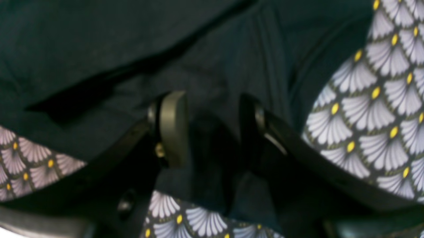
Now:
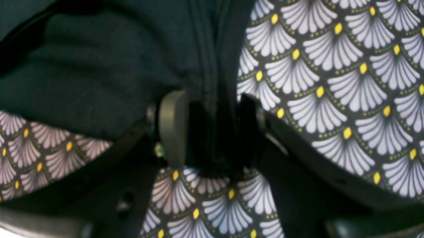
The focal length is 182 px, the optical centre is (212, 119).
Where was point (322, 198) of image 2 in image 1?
on the gripper
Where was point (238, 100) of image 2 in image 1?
on the gripper
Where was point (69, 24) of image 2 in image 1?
[141, 93]
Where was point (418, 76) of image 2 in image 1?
out of view
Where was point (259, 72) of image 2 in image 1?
hidden
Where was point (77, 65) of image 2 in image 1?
hidden
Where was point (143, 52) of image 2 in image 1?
[207, 129]
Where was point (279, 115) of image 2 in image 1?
hidden
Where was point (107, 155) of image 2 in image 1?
on the gripper
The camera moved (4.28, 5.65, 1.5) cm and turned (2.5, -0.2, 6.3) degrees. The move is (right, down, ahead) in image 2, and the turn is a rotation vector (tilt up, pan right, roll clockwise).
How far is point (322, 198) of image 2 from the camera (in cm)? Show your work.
In image 1: it moves with the camera, so can't triangulate
Depth by eye ≈ 5.5 cm
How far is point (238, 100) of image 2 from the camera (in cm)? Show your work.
In image 1: it moves with the camera, so can't triangulate
Depth by eye ≈ 11.1 cm
